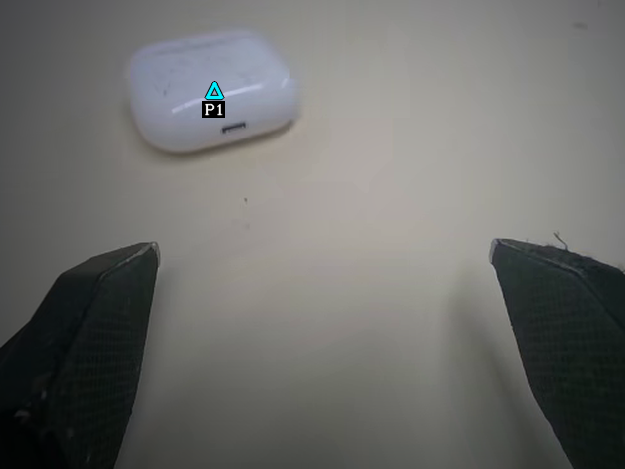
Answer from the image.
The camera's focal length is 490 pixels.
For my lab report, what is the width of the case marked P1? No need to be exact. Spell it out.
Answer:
Five centimetres.
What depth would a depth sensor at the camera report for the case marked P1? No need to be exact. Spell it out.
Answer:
Fourteen centimetres.
